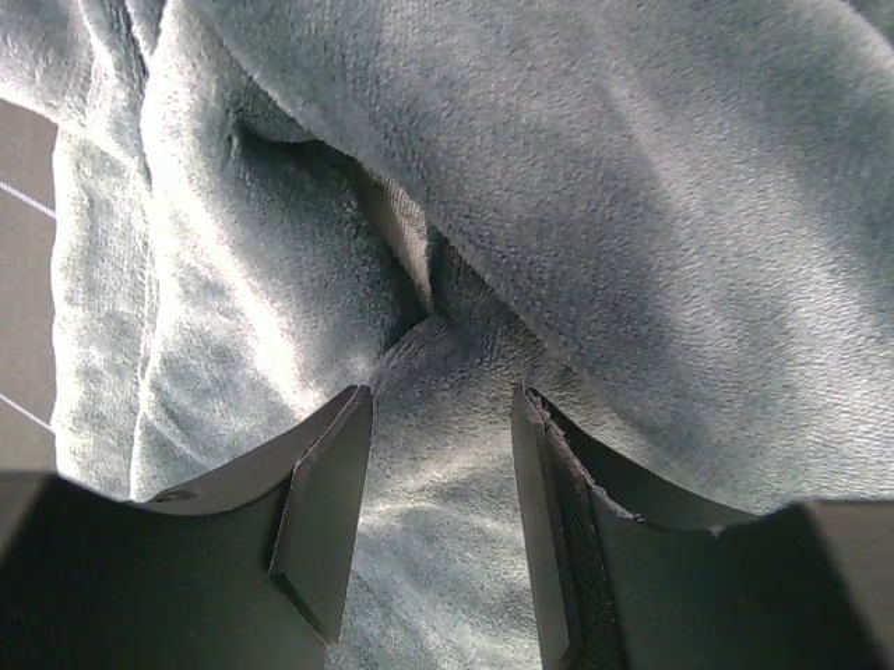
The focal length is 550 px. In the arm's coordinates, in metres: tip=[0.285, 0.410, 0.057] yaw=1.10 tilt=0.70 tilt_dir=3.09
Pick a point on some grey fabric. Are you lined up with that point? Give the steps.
Grey fabric: at (637, 191)
Going straight down, the gripper lands at: (438, 400)
Offset right in the picture ≈ 0.047 m
Offset up in the picture ≈ 0.055 m
Picture right, in the arm's axes = (cos(yaw), sin(yaw)) = (cos(1.10), sin(1.10)) = (0.454, 0.891)
Picture up, in the arm's axes = (-sin(yaw), cos(yaw)) = (-0.891, 0.454)
Move = offset right · picture right + offset up · picture up = 0.047 · (0.454, 0.891) + 0.055 · (-0.891, 0.454) = (-0.028, 0.067) m
New position = tip + move = (0.285, 0.410) + (-0.028, 0.067) = (0.257, 0.477) m
Length of the move = √((-0.028)² + 0.067²) = 0.073 m
Lined up (within 0.02 m)? 0.073 ≥ 0.02, so no
